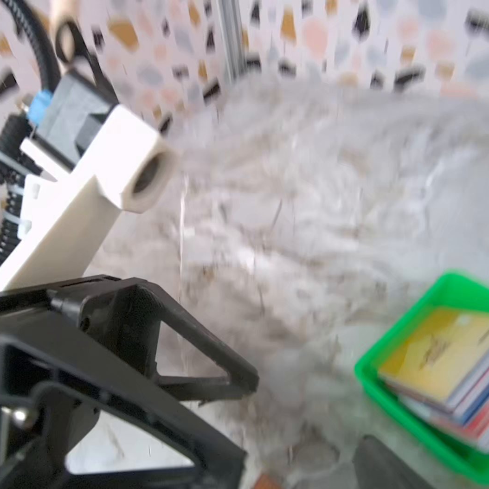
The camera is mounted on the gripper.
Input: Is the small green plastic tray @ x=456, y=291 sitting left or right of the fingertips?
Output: right
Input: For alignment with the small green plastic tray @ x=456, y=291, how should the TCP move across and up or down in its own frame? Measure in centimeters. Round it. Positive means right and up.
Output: (22, -4)
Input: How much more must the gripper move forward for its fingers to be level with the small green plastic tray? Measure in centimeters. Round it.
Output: 17
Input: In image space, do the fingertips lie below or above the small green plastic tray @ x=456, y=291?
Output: below
